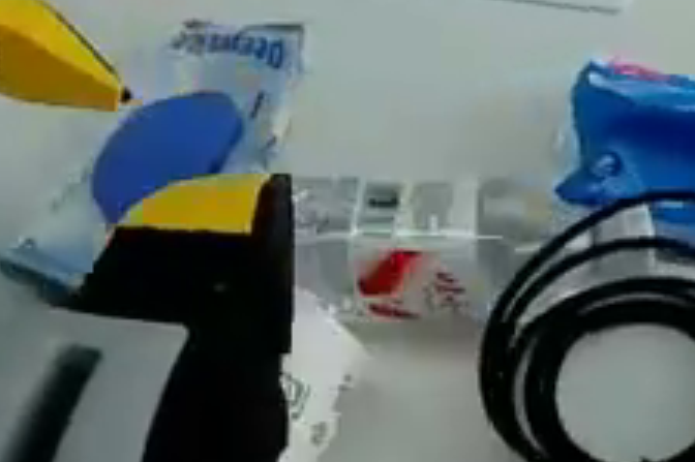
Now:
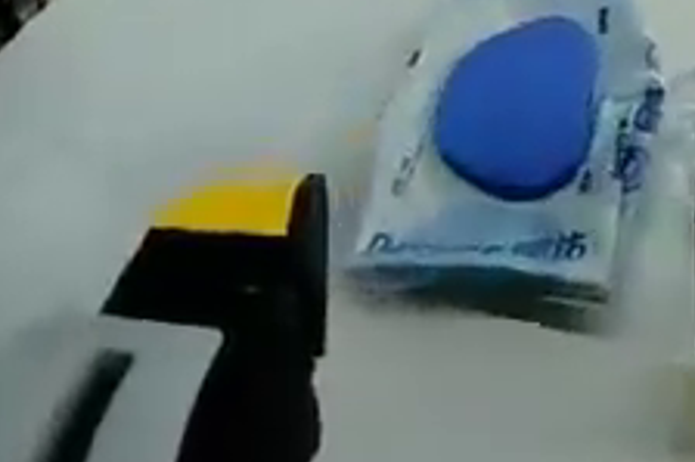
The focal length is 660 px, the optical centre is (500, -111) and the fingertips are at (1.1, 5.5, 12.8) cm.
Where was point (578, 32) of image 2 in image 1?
[231, 112]
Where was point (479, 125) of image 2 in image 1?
[123, 174]
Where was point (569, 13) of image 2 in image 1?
[231, 92]
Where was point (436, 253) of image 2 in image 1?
[58, 270]
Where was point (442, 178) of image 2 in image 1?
[91, 211]
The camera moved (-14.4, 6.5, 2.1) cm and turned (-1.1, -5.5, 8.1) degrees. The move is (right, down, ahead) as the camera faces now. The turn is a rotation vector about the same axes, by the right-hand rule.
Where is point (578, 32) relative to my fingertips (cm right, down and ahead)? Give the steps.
Same point in image 1: (231, 112)
Lens distortion: too large to triangulate
Estimated depth ≈ 33.4 cm
Right of the camera ≈ 4.1 cm
Down from the camera ≈ 7.4 cm
Offset = (right, down, depth) - fingertips = (4.1, 7.4, 33.4) - (1.1, 5.5, 12.8) = (3.0, 1.9, 20.6) cm
Is that point where the fingertips would close? no
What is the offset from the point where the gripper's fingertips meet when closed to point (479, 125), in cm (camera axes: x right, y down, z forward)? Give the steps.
Same point in image 1: (123, 174)
Lens distortion: too large to triangulate
Estimated depth ≈ 29.2 cm
Right of the camera ≈ -1.0 cm
Down from the camera ≈ 11.0 cm
Offset = (right, down, depth) - fingertips = (-1.0, 11.0, 29.2) - (1.1, 5.5, 12.8) = (-2.1, 5.5, 16.4) cm
Is that point where the fingertips would close? no
